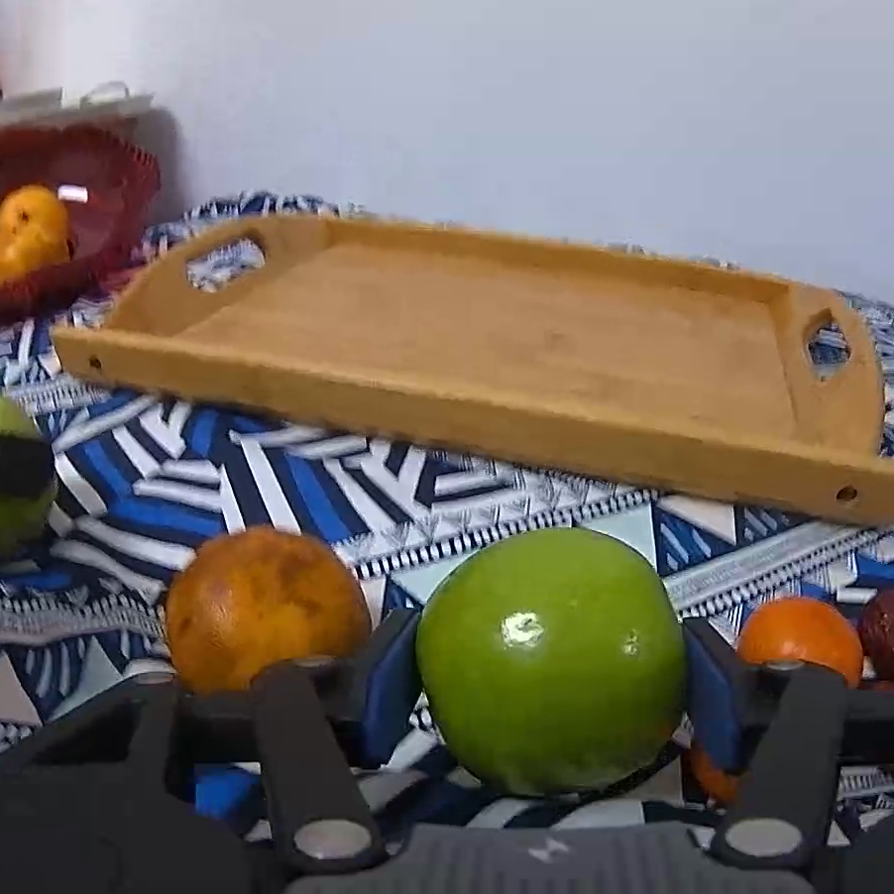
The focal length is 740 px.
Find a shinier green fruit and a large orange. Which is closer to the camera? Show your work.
Shinier green fruit: pixel (551, 659), depth ≈ 11.1 cm
Large orange: pixel (260, 597), depth ≈ 15.4 cm
Compare the depths: 11.1 < 15.4
Answer: shinier green fruit
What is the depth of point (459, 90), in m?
0.685
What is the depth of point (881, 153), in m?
0.646
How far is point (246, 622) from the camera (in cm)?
15.0
